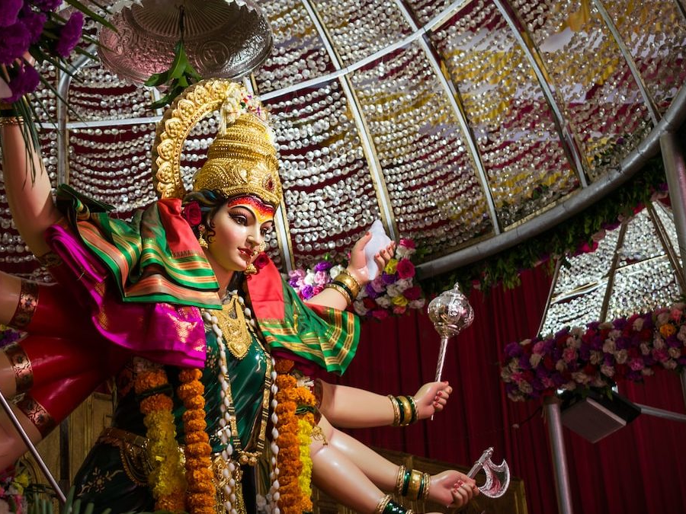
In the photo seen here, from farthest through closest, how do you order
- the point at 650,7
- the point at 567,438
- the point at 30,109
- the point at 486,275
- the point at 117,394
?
the point at 567,438, the point at 486,275, the point at 650,7, the point at 117,394, the point at 30,109

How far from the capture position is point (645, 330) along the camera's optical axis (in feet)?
13.9

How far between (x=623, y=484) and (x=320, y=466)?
3603 millimetres

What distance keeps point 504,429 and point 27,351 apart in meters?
4.04

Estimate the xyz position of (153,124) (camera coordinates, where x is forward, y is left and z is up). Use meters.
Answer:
(4.72, 1.01, 0.71)

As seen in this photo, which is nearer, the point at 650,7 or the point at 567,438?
the point at 650,7

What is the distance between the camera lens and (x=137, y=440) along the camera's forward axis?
2729 millimetres

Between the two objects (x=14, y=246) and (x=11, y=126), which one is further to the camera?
(x=14, y=246)

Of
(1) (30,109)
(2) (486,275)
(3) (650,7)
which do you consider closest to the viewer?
(1) (30,109)

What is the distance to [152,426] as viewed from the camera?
2.67 meters

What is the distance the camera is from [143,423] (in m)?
2.75

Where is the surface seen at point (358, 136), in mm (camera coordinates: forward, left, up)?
(4645, -82, 630)

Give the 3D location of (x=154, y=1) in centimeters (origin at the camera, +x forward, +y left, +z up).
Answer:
(354, 75, 102)

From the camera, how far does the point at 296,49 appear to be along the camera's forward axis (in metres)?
4.62

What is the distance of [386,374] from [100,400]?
2.03 meters

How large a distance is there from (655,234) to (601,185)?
1184 millimetres

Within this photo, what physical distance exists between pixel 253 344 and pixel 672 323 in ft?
7.09

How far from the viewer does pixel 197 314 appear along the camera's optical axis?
283 cm

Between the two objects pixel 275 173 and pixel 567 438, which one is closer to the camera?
pixel 275 173

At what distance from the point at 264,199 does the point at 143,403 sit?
2.62 feet

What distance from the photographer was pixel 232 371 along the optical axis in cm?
290

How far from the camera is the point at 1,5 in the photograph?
5.91 ft

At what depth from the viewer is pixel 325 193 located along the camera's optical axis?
4.72m
